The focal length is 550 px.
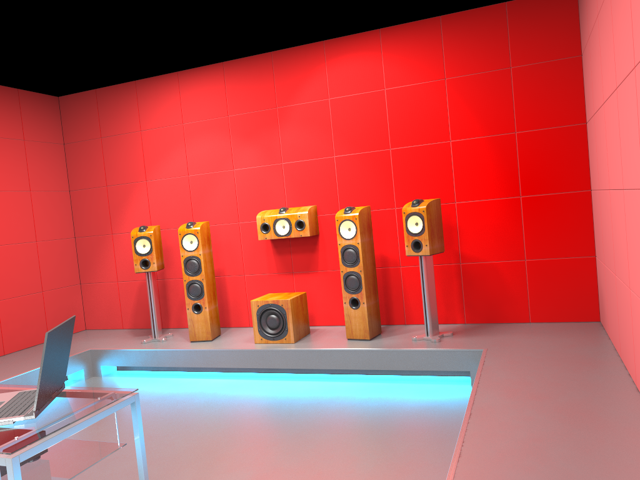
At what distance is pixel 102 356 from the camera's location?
4.92 m

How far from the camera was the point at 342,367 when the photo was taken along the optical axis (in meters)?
4.13

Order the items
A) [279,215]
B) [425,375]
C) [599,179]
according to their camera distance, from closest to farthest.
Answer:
1. [599,179]
2. [425,375]
3. [279,215]

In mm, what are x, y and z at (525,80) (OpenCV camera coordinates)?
(1574, -1225, 4250)

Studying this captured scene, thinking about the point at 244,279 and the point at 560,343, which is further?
the point at 244,279

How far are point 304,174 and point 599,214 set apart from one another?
7.83 feet

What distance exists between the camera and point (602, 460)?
209 cm

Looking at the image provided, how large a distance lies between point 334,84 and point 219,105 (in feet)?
3.74

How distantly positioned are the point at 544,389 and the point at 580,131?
2171 millimetres

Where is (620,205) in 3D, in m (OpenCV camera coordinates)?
(1.56, -0.18, 2.89)

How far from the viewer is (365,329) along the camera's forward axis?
169 inches

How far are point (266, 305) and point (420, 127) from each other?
193cm

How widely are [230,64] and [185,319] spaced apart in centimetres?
251

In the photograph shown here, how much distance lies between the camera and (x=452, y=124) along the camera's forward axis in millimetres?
4469

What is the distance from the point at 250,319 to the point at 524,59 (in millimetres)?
3254

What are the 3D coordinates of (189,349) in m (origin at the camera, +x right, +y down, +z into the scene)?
(-1.09, 0.90, 4.60)

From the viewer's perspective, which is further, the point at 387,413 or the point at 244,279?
the point at 244,279

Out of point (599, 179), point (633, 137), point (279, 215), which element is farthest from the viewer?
point (279, 215)

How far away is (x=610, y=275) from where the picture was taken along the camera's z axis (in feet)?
11.3

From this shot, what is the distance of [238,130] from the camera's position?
5147mm

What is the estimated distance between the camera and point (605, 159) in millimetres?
3280

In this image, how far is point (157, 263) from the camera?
499 cm

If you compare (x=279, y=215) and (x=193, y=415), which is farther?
(x=279, y=215)
